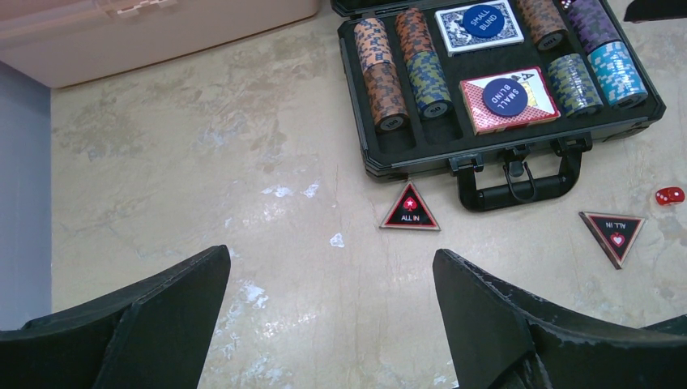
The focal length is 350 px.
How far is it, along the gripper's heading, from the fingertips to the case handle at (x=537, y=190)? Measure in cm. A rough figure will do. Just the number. 18
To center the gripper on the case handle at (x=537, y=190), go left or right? right
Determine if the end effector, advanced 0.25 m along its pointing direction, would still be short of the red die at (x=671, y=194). no
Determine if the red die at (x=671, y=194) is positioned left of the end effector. no
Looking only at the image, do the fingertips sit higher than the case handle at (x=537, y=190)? no
